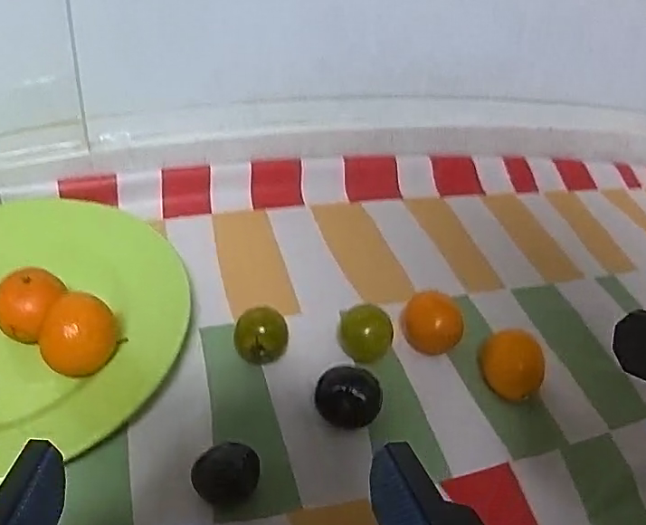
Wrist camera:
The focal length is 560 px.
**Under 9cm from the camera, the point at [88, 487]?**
No

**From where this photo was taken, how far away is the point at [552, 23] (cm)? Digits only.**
41.6

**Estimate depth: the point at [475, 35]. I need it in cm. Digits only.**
40.5

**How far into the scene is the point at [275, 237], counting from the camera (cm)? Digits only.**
35.8

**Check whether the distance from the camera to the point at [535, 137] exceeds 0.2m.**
Yes

